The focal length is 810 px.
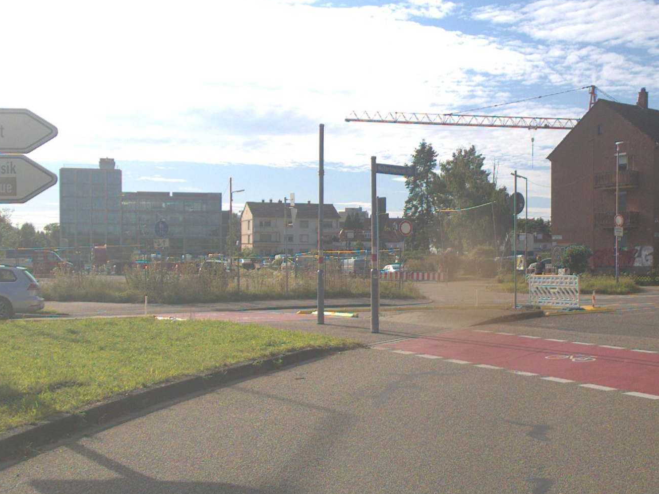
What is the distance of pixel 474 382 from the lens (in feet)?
33.9

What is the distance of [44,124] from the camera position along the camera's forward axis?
9166 mm

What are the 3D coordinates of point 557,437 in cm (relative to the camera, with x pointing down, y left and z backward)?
(163, -205, -717)

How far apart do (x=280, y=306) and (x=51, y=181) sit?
59.8ft

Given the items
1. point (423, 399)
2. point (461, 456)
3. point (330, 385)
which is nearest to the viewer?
point (461, 456)

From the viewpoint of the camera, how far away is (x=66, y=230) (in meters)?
9.39

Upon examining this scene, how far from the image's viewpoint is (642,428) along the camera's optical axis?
7496mm

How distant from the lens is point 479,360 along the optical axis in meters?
12.6

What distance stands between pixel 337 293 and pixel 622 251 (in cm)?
3536

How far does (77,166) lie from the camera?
9.42 metres

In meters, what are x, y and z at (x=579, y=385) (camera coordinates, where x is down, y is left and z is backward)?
(1.67, -3.15, -10.07)

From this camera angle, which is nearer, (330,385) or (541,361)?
(330,385)

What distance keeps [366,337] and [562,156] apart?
51811mm

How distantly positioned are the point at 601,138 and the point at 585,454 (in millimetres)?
58342

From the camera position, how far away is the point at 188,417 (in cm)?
808

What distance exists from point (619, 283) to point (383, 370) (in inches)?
1252

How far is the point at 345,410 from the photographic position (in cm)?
842

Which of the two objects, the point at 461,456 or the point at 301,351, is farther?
the point at 301,351

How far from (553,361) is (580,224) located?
52640 millimetres

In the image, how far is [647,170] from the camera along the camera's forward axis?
57195 mm

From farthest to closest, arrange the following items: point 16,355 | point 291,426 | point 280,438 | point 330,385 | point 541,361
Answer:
point 541,361
point 16,355
point 330,385
point 291,426
point 280,438

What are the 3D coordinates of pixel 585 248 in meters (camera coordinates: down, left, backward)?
(0.08, -18.31, -57.29)
